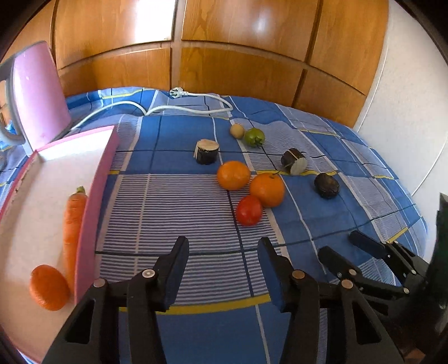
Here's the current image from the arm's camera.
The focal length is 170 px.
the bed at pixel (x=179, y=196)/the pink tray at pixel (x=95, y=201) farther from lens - The bed.
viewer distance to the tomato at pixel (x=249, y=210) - 15.5cm.
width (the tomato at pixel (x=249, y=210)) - 2.6cm.
